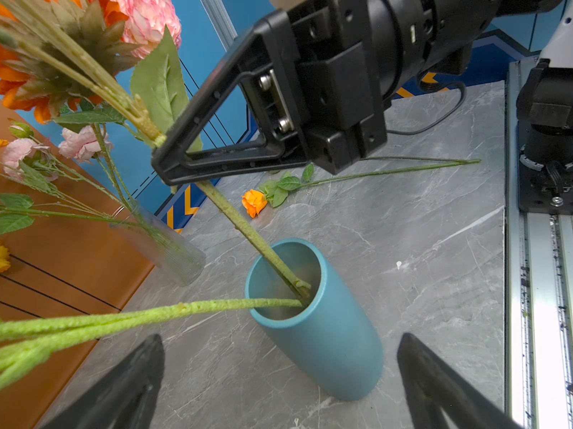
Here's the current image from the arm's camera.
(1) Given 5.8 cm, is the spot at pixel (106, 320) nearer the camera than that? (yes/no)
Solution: No
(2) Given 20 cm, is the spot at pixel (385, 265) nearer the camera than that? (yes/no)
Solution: No
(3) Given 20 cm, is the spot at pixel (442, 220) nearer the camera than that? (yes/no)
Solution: No
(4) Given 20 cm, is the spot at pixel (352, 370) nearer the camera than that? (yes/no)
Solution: No
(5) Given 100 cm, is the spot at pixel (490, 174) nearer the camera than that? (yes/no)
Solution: Yes
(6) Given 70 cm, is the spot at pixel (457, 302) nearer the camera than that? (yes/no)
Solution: Yes
